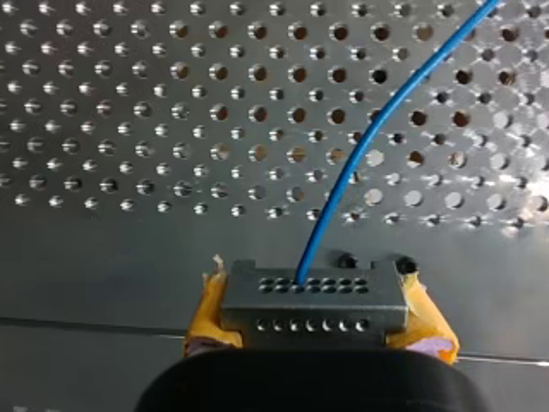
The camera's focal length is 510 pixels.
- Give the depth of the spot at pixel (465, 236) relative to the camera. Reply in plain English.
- Measured from the camera, the spot at pixel (465, 236) is 25.4 centimetres away.
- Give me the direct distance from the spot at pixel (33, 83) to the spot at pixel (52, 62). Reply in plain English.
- The direct distance between the spot at pixel (33, 83) and the spot at pixel (52, 62) works out to 1.5 centimetres.
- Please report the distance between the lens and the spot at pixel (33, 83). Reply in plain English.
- In camera coordinates, the spot at pixel (33, 83) has a depth of 28.2 centimetres.
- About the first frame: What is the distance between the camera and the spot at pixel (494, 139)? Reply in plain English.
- From where the picture was taken, the spot at pixel (494, 139) is about 24.7 centimetres away.
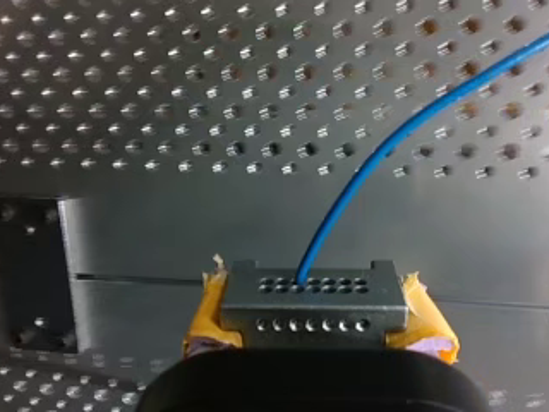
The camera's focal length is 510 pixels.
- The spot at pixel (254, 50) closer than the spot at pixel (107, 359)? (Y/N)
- Y
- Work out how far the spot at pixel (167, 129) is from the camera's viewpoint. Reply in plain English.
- The distance from the camera to the spot at pixel (167, 129) is 29.1 centimetres.
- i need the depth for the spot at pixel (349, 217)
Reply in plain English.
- From the viewpoint of this photo, the spot at pixel (349, 217) is 27.5 centimetres away.
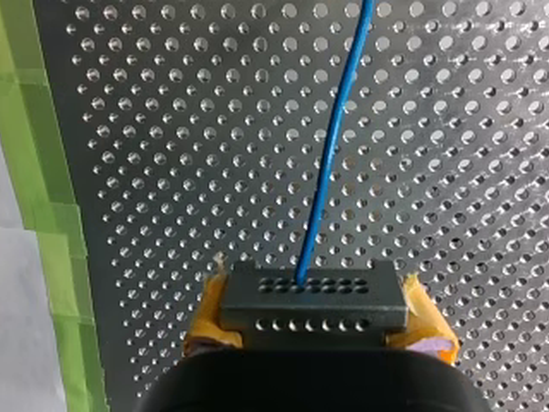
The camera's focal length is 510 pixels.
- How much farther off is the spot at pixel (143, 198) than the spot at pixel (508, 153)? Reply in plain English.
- Relative to the spot at pixel (508, 153), the spot at pixel (143, 198) is further back by 6.1 centimetres.
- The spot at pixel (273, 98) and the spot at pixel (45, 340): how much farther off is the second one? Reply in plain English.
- The camera's distance to the spot at pixel (45, 340) is greater than its distance to the spot at pixel (273, 98) by 12.5 centimetres.
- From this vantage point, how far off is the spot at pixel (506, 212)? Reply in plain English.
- The picture puts the spot at pixel (506, 212) at a depth of 35.9 centimetres.
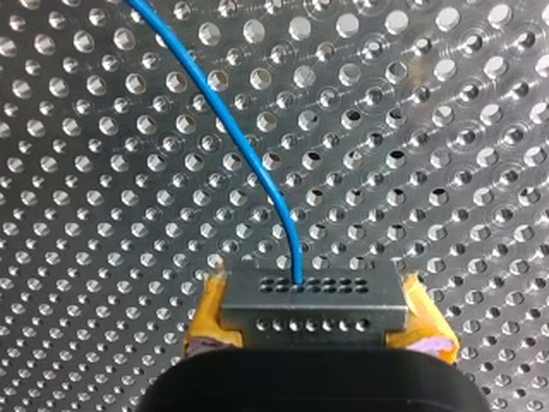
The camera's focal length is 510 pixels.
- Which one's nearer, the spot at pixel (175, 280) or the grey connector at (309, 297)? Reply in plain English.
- Depth-wise, of the spot at pixel (175, 280) and the grey connector at (309, 297), the nearer is the grey connector at (309, 297).
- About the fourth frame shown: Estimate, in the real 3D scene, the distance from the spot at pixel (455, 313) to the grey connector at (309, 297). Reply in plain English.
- Taking depth into account, the spot at pixel (455, 313) and the grey connector at (309, 297) are 19.0 centimetres apart.
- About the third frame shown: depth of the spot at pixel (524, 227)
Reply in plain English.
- The camera sees the spot at pixel (524, 227) at a depth of 36.1 centimetres.
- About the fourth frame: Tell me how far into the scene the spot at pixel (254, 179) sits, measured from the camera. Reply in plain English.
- Measured from the camera, the spot at pixel (254, 179) is 26.4 centimetres away.
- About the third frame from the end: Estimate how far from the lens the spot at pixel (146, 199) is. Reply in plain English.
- The camera is separated from the spot at pixel (146, 199) by 30.3 centimetres.
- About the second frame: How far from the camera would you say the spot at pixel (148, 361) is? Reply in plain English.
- The picture puts the spot at pixel (148, 361) at a depth of 32.4 centimetres.
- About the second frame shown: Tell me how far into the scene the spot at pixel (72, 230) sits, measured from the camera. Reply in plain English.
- Looking through the camera, the spot at pixel (72, 230) is about 31.8 centimetres away.
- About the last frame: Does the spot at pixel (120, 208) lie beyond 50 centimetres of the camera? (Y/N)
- N
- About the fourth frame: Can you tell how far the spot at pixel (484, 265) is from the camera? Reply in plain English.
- Looking through the camera, the spot at pixel (484, 265) is about 25.8 centimetres away.
